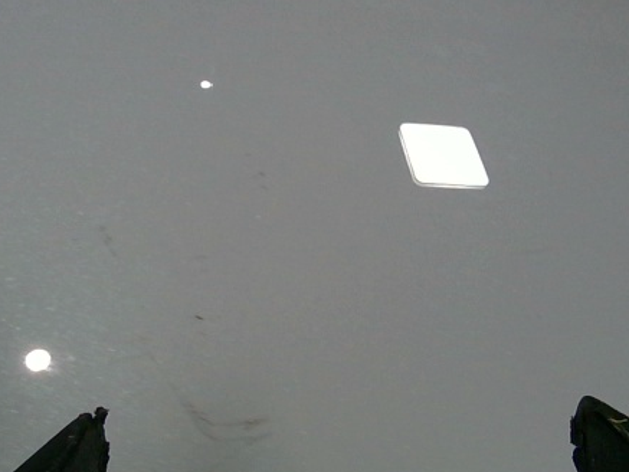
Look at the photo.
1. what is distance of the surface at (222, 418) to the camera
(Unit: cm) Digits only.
22.2
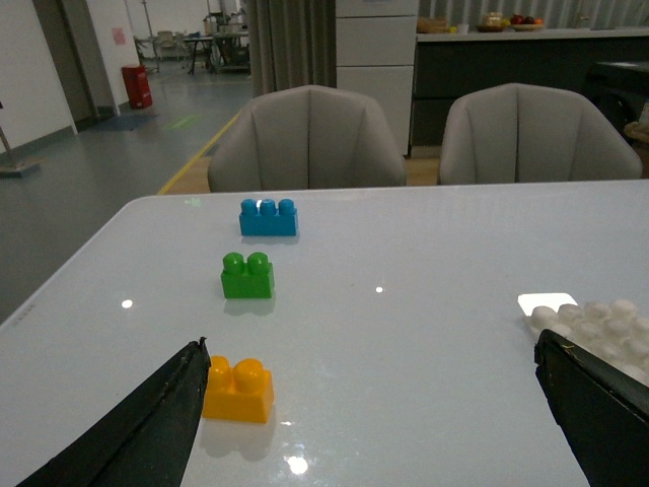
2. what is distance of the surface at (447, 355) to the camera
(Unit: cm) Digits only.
45.3
